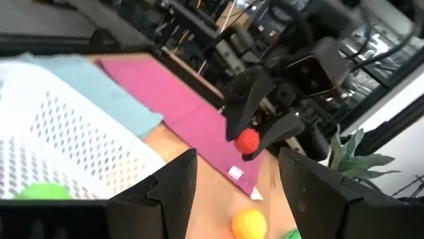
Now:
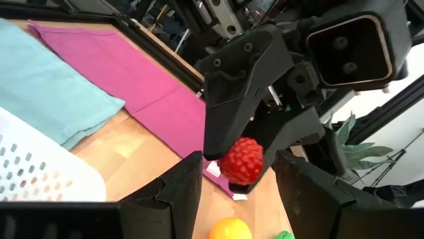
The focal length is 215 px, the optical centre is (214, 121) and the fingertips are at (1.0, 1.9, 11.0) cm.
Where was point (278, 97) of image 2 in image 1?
[274, 107]
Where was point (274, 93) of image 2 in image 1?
[270, 105]
